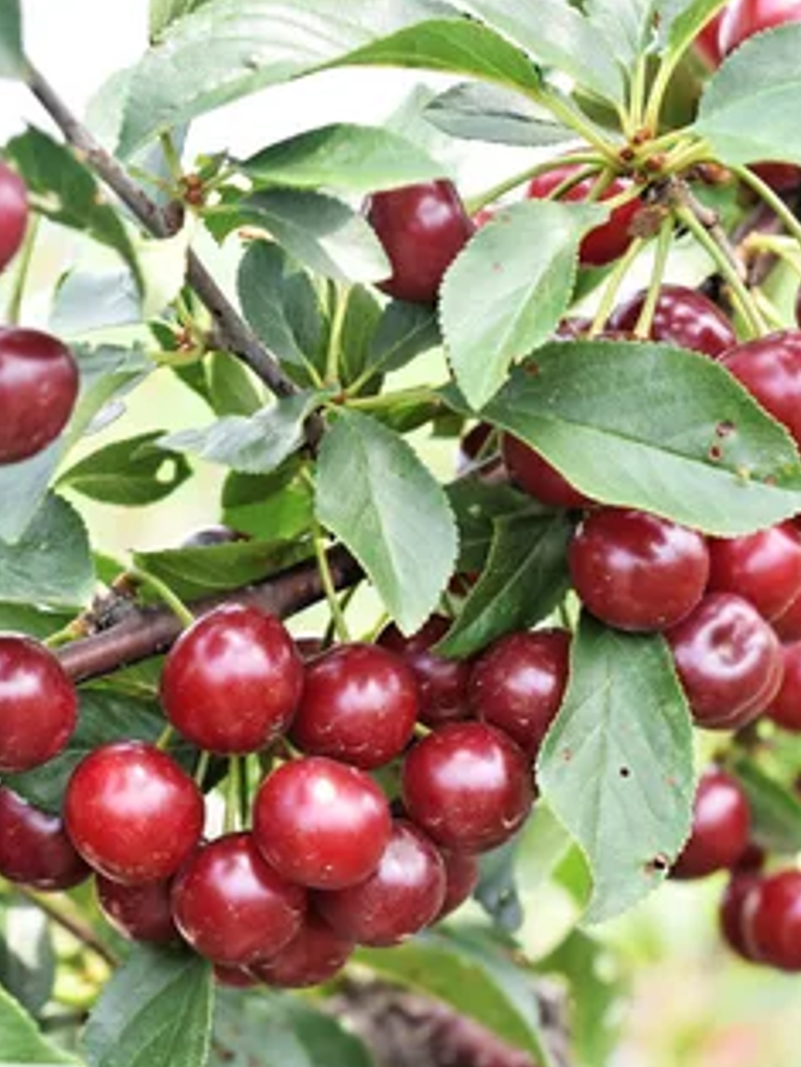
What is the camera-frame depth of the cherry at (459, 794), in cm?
50.9
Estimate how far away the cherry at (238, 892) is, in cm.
50.2
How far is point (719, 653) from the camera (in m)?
0.517
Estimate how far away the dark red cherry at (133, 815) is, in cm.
50.2
